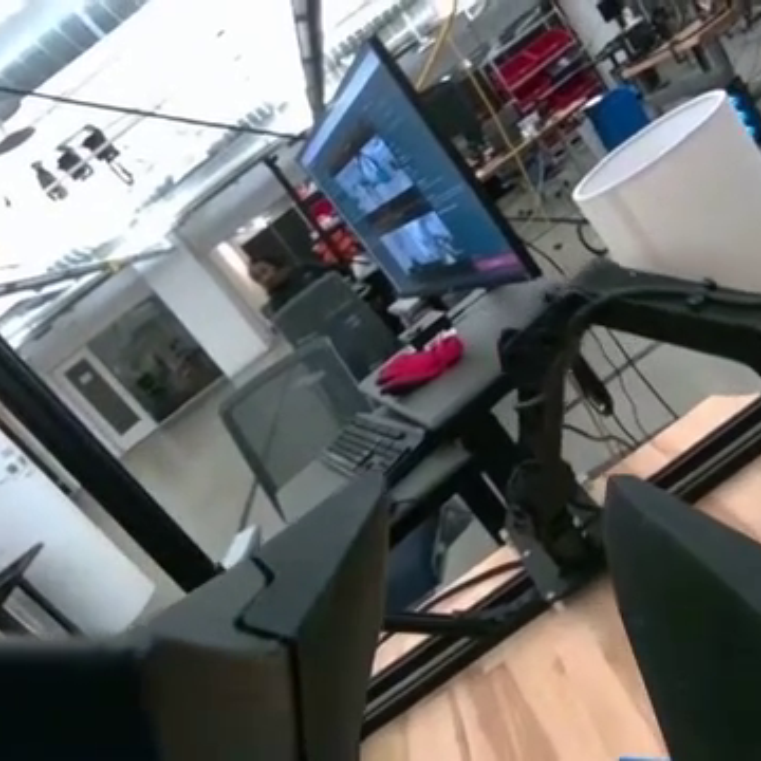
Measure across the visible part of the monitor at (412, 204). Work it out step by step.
True span ≈ 41.0 cm
Edges: (336, 96), (471, 288)
Span in the image = √((471 − 336)² + (288 − 96)²) = 235 px
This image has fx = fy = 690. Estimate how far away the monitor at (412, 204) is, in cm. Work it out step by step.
Depth = focal length × true span / span in the image = 690 × 41.0 / 235 = 120.4 cm
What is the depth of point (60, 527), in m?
4.392
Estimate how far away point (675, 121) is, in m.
0.645
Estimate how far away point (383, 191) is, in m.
1.297
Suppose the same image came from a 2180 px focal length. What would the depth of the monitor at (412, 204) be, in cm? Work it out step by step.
Depth = focal length × true span / span in the image = 2180 × 41.0 / 235 = 380.3 cm
